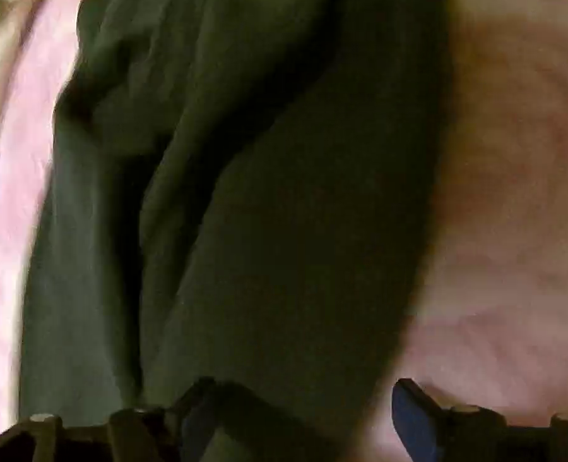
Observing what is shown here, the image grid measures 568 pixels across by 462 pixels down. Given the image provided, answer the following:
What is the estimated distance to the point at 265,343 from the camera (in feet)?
0.582

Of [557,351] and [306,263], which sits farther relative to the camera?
[306,263]

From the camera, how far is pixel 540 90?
0.519 feet

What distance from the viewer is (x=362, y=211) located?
0.174 m

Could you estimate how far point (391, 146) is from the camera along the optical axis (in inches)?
6.97

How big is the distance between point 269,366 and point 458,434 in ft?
0.326

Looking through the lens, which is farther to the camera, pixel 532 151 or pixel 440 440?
pixel 532 151

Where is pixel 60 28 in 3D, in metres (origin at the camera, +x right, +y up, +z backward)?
(-0.266, 0.248, -0.480)

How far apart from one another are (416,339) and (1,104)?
1.951ft

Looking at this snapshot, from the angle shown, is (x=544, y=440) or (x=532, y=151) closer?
(x=544, y=440)

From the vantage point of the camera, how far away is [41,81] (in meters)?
0.456

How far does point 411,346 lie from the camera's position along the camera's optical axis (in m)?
0.158

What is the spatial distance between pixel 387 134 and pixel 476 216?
0.047 meters

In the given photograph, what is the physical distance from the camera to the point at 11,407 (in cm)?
32.4

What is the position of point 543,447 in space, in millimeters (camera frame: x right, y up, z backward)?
(53, -43, -77)

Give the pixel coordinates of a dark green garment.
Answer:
[221,155]

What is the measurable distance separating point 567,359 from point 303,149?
13.0cm

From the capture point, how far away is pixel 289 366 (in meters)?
0.172
